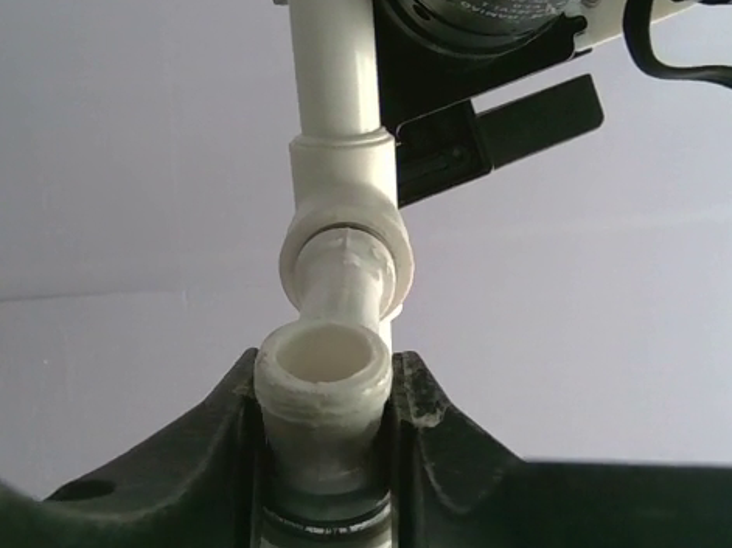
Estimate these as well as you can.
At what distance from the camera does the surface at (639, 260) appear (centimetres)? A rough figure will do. about 71cm
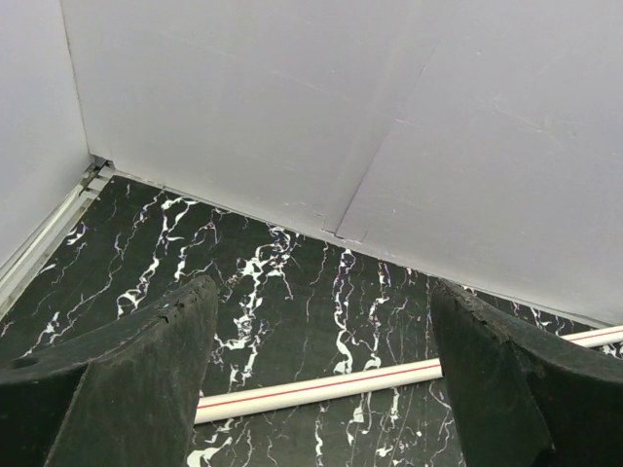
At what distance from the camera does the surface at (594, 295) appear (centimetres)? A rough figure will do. about 68cm
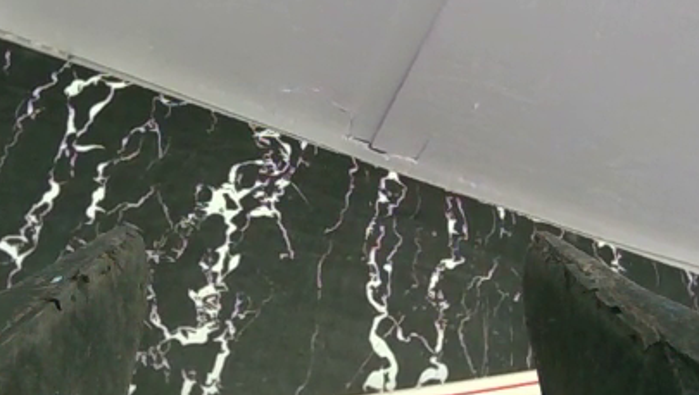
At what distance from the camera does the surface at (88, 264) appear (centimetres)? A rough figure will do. about 12cm
